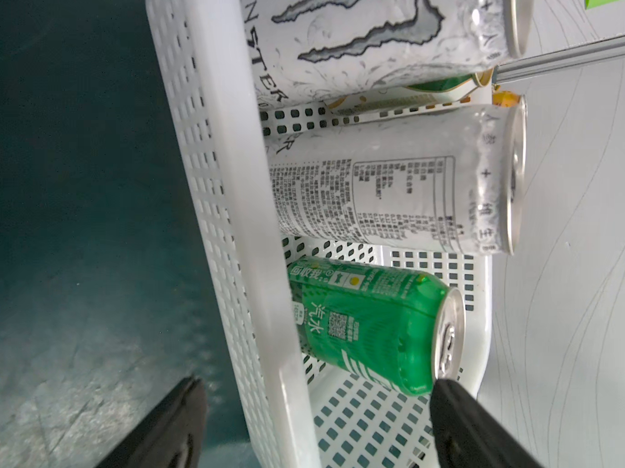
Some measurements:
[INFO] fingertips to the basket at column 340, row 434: right 2 cm, down 15 cm and forward 7 cm
